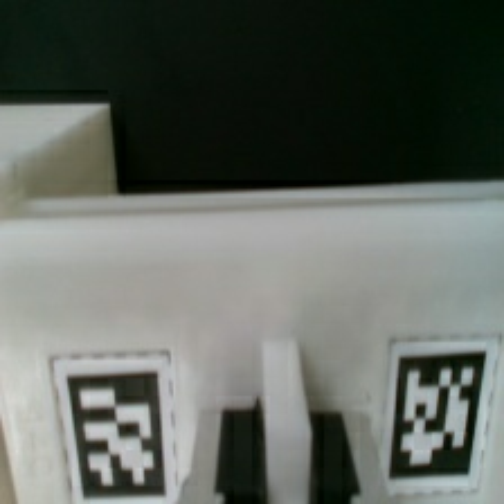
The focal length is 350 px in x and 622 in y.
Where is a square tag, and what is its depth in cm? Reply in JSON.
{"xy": [118, 412], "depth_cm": 7.6}
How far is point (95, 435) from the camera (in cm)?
7.7
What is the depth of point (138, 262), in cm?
6.9
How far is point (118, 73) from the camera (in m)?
0.120
